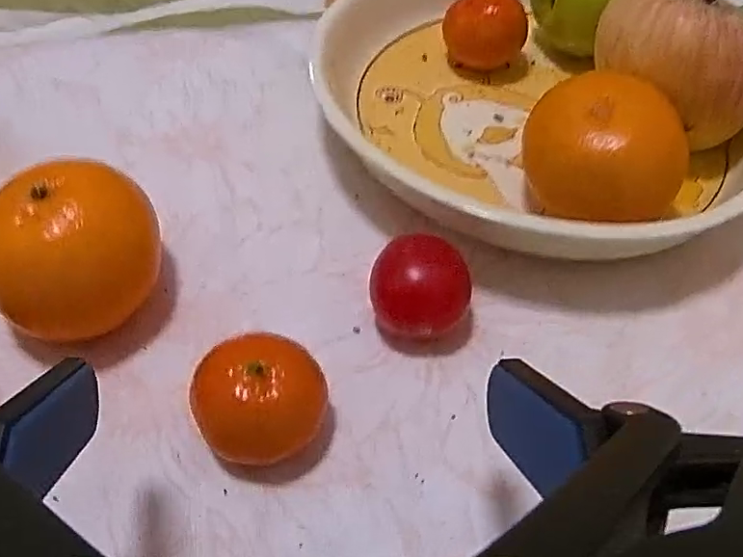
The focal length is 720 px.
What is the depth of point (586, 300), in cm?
22.3
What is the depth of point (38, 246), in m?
0.200
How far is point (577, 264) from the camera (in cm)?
23.3
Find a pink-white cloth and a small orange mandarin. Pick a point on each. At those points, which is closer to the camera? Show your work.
Pink-white cloth: at (258, 146), depth ≈ 29.0 cm
Small orange mandarin: at (258, 399), depth ≈ 17.8 cm
Compare the depths: 17.8 < 29.0
Answer: small orange mandarin
